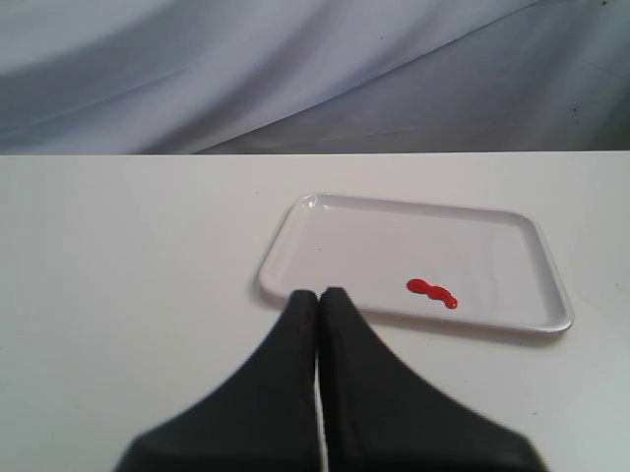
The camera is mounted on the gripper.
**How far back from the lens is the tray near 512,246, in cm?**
49.1 centimeters

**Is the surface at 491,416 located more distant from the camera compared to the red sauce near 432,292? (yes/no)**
no

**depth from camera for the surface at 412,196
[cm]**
59.2 centimeters

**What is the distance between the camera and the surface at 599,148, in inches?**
49.0 inches

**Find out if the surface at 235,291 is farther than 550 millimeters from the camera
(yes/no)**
no

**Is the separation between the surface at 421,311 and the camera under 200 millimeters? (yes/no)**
no

